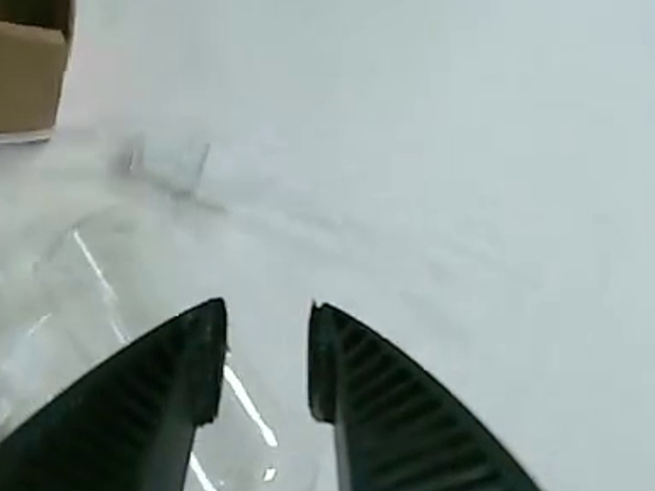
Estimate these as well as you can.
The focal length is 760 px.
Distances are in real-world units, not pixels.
[request] How far is the spot at (451, 281) away from the spot at (252, 199)?
[reply] Just about 0.078 m.
[request] How far does the camera sit from the spot at (453, 383)?
[reply] 0.261 m, roughly.
[request] I'd like the distance from the camera to the spot at (252, 199).
[reply] The camera is 0.262 m from the spot at (252, 199).
[request] Which sits in front relative to the camera, the spot at (2, 272) or the spot at (273, 259)?
[reply] Looks like the spot at (2, 272).
[request] How far is the spot at (257, 393) to the spot at (2, 272)?
[reply] 0.083 m
